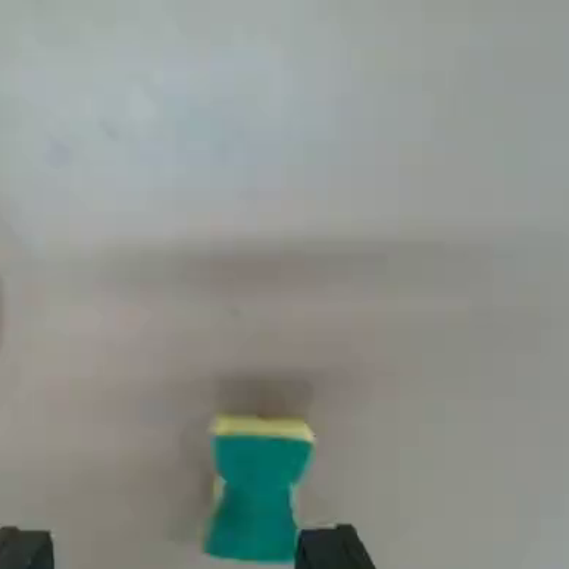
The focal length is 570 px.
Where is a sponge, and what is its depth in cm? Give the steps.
Location: (263, 455)
Edge pixels: (255, 561), (264, 419)
Apparent span = sqrt((264 - 255)^2 + (561 - 419)^2) = 142 px
Real span: about 10.0 cm
Distance from the camera = focal length * real span / apparent span = 570 * 10.0 / 142 = 40.1 cm
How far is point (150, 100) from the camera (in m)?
0.340
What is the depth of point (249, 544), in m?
0.390
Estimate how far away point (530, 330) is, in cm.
37.7
